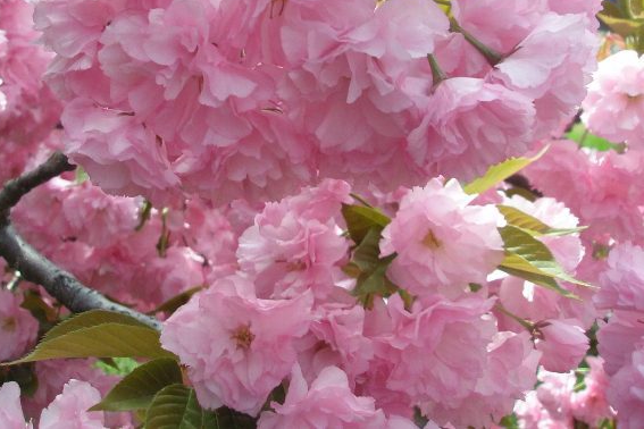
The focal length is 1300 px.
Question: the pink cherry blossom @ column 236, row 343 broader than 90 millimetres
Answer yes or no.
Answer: No

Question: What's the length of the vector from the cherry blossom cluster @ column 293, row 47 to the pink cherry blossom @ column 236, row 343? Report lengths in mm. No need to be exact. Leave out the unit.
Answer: 129

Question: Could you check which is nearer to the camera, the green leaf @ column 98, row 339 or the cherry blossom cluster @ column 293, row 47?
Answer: cherry blossom cluster

